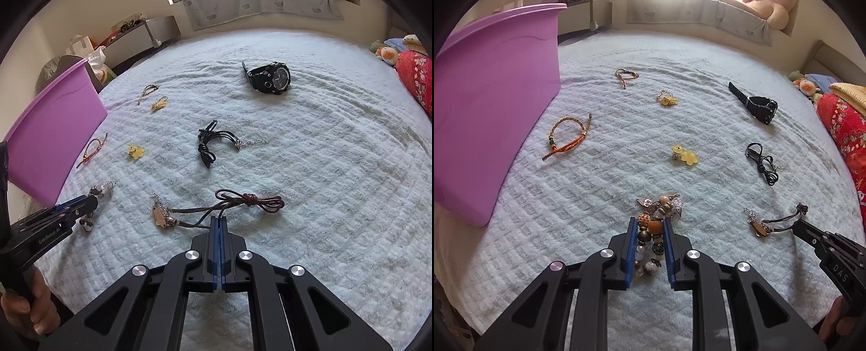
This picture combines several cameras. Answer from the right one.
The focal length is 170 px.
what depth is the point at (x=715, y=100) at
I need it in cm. 27.1
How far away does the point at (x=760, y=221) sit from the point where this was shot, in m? 0.148
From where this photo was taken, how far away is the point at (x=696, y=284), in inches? 2.5
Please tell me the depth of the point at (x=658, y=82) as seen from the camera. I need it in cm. 29.2
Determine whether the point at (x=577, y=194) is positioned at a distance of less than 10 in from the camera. Yep.
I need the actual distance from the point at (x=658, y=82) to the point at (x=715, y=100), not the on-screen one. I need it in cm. 11.9
